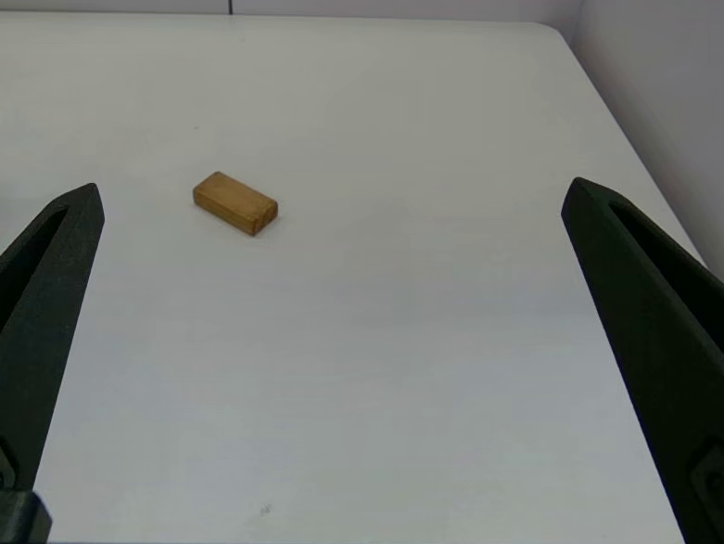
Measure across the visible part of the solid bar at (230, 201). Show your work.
True size ≈ 6.2 cm
Endpoints: (198, 184), (270, 222)
Size in pixels = sqrt((270 - 198)^2 + (222 - 184)^2) = 81 px
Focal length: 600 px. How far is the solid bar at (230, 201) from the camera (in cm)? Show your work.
Distance = focal length * true size / size in pixels = 600 * 6.2 / 81 = 45.9 cm
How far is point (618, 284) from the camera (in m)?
0.10
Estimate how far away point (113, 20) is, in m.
0.70
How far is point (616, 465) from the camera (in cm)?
30.5
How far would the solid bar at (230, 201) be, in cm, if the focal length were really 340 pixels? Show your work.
Distance = focal length * true size / size in pixels = 340 * 6.2 / 81 = 26.0 cm
